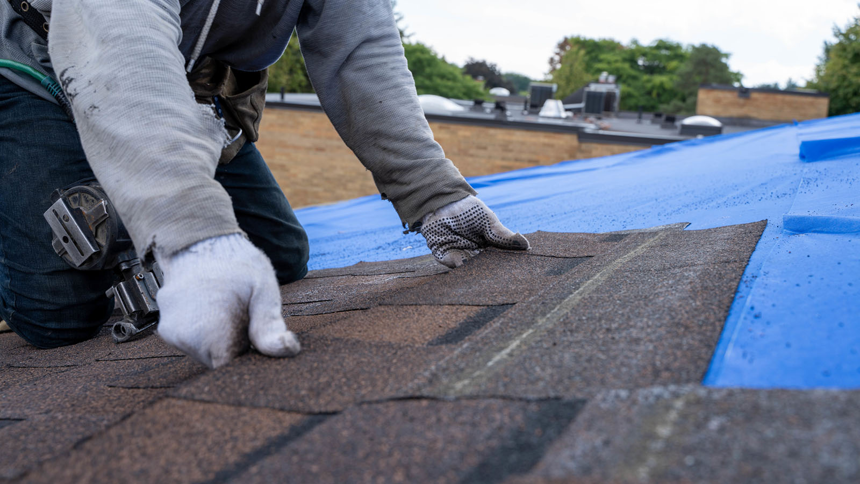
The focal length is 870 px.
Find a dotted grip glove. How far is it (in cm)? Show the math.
Pixel: (222, 302)
Opposite edges: (155, 254), (298, 352)
Apparent span = sqrt((298 - 155)^2 + (352 - 254)^2) = 173 px
Actual span: about 18.7 cm
Depth = focal length * actual span / apparent span = 870 * 18.7 / 173 = 94.0 cm
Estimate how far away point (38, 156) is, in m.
1.184
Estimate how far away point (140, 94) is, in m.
0.967
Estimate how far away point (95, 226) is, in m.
1.132
